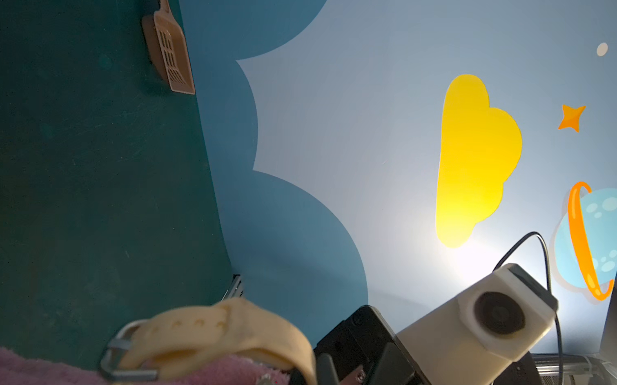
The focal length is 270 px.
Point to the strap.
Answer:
(212, 334)

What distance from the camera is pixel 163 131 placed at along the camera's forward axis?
41.8 centimetres

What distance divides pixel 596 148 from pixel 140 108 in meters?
0.847

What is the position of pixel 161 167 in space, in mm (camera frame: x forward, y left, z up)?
(403, 213, 32)

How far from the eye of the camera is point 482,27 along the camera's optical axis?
1.726 ft

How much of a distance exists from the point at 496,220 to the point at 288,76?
546 mm

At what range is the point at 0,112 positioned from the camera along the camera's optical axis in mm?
209

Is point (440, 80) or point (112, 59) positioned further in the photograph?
point (440, 80)

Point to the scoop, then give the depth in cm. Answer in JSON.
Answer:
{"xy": [170, 54], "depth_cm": 43.2}

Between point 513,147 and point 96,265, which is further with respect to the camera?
point 513,147

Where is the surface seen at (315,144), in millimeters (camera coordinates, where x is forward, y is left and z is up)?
(592, -15, 93)

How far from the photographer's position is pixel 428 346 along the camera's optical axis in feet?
0.529

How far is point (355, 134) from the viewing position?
584mm

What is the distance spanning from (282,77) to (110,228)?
399 millimetres

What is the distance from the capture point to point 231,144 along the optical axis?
59.6cm

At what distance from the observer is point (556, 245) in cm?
62.4

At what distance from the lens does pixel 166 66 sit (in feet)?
1.305

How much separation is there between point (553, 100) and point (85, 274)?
2.623 feet
